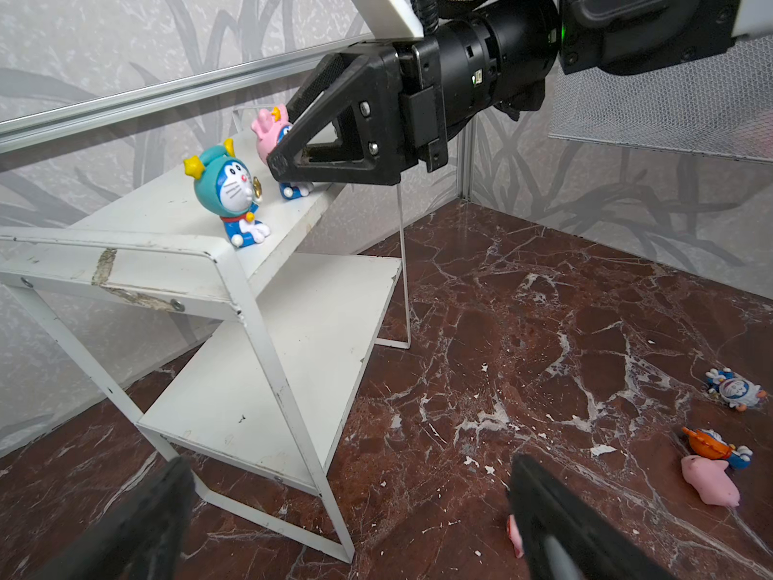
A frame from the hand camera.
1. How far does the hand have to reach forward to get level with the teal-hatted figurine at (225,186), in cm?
10.0
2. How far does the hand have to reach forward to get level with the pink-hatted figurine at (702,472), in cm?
15.1
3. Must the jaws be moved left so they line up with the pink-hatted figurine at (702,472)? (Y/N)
N
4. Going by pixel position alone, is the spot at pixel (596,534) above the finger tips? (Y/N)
N
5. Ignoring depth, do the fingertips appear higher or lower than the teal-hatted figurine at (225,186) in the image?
lower
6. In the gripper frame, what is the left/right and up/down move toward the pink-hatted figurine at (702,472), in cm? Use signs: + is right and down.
(36.0, 21.6)
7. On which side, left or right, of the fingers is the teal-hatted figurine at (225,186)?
left
